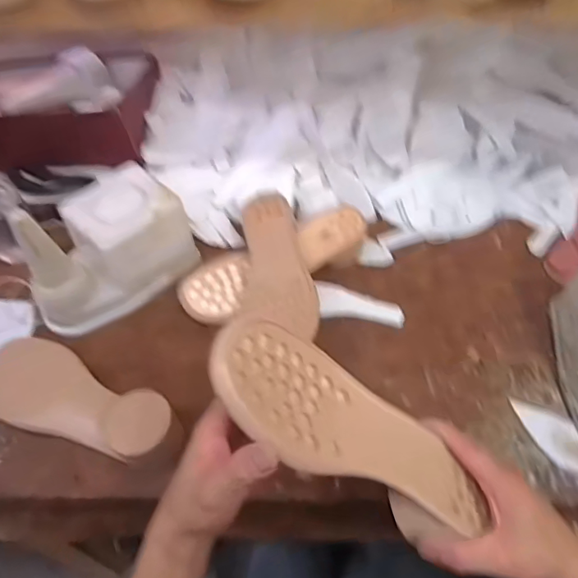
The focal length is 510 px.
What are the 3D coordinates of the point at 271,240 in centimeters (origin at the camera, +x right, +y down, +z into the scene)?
(-2.2, -6.2, 64.9)

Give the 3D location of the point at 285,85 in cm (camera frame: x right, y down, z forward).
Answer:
(-0.5, -30.1, 76.1)

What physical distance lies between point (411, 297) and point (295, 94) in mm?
351

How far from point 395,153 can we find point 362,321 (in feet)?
0.880

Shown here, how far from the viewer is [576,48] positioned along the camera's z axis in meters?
0.760

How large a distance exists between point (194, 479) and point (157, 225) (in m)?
0.336

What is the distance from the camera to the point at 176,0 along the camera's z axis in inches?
17.85

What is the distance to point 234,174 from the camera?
737mm

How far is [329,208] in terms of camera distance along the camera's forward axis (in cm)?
73.5

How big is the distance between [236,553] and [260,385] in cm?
36.1

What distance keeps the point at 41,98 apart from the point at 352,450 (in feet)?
2.051

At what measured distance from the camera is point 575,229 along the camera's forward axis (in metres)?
0.696

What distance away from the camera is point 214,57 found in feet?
2.527

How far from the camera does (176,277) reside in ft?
2.175

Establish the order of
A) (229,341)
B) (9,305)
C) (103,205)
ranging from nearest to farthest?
(229,341) < (103,205) < (9,305)

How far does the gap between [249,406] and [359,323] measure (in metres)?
0.316

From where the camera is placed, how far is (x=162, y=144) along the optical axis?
72.3cm

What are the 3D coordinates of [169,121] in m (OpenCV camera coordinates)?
(-0.170, -0.239, 0.732)

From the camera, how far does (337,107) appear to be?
747 mm

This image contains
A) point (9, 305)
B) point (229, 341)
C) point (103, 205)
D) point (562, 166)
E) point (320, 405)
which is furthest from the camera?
point (562, 166)

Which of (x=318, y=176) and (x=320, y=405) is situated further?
(x=318, y=176)

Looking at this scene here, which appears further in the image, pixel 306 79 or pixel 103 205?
pixel 306 79
